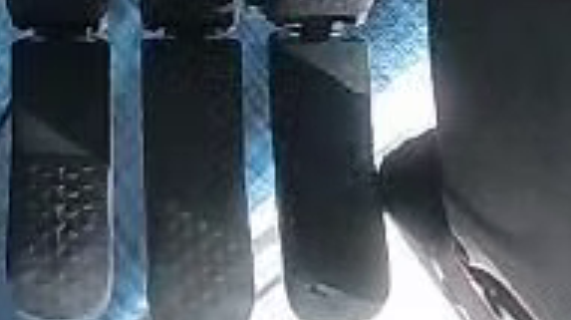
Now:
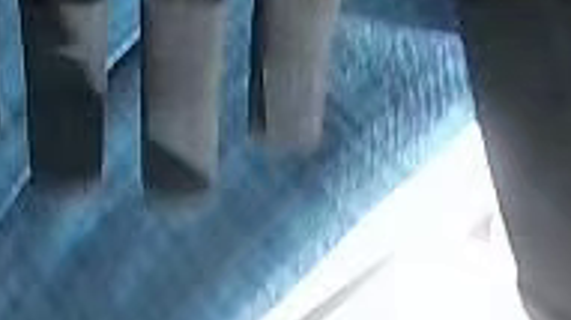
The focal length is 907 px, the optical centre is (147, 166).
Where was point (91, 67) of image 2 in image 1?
moved
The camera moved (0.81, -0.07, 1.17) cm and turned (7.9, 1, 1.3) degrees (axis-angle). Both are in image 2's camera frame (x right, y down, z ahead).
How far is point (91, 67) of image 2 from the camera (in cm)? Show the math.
In image 1: it moved, so can't triangulate
Depth ≈ 15.7 cm
